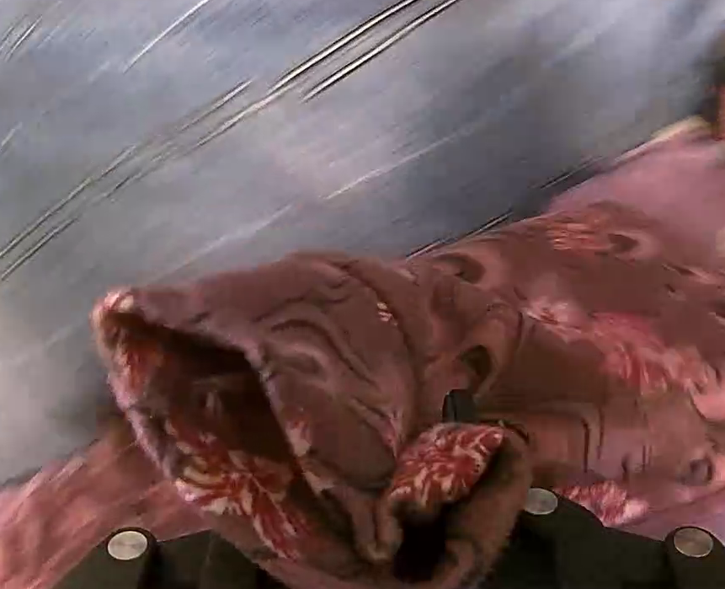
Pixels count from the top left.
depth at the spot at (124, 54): 27 centimetres.
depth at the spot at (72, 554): 34 centimetres.
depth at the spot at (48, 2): 26 centimetres.
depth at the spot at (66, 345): 38 centimetres.
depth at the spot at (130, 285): 35 centimetres.
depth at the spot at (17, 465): 45 centimetres.
